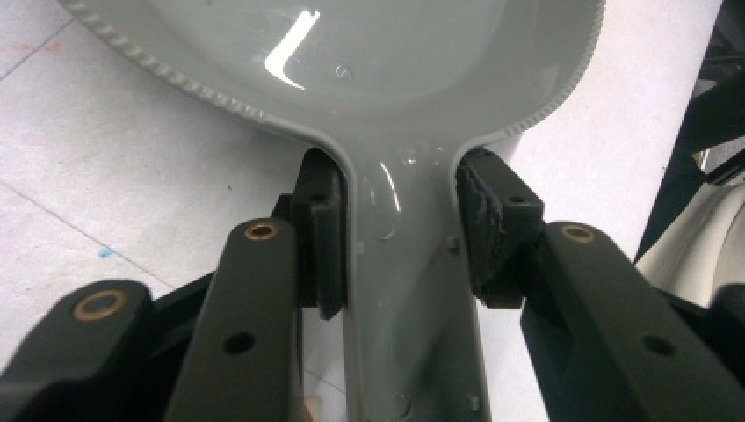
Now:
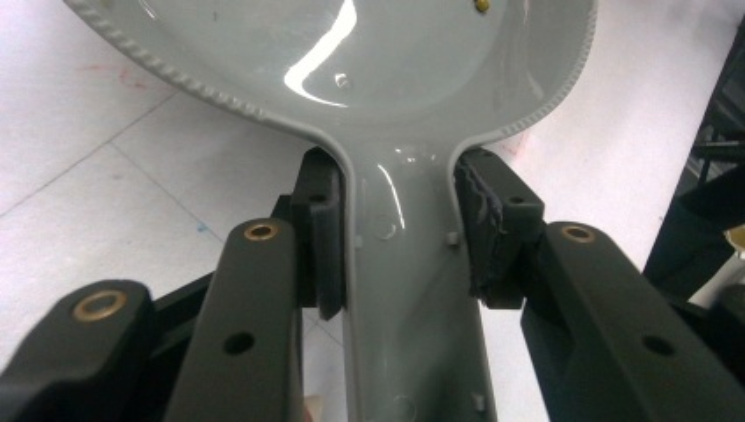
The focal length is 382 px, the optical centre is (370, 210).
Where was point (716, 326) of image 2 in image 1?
on the gripper
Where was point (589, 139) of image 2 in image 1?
[590, 78]
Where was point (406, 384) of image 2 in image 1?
moved
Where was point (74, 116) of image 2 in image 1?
out of view
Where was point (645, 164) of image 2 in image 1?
[649, 103]
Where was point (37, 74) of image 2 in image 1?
out of view
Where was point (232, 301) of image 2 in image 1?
on the gripper
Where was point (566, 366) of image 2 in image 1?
on the gripper
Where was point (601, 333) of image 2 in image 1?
on the gripper
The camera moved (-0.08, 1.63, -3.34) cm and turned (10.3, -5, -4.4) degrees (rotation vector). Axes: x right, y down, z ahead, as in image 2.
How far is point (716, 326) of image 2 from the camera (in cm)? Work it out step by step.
Match in image 1: it moves with the camera, so can't triangulate
Estimated depth ≈ 6.3 cm
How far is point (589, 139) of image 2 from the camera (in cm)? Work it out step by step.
Match in image 1: (590, 78)
Lens distortion: small
Without the rotation = (590, 78) rotated by (-10.3, 5, 4.4) degrees = (634, 164)
Parallax in x = 634 − 589 = 45 px
Pixels from centre = 634 − 370 = 264 px
Depth = (focal length × move right − pixels from centre × move ahead) ÷ parallax = (382 × (-0.08) − 264 × (-3.34)) ÷ 45 = (-30.56 − (-881.76)) ÷ 45 = 851.2 ÷ 45 = 18.9 cm
